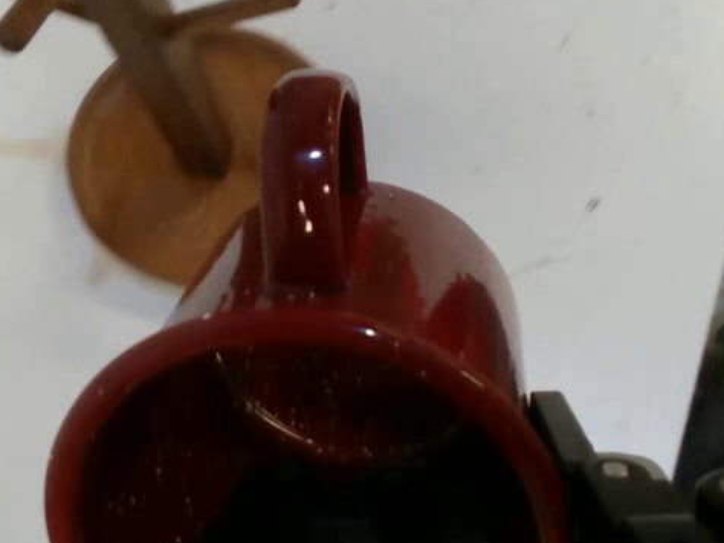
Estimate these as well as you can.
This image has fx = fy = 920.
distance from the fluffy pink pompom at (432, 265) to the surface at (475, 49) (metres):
can't see any fluffy pink pompom
range to the mug tree at (156, 119) (metres):
0.422
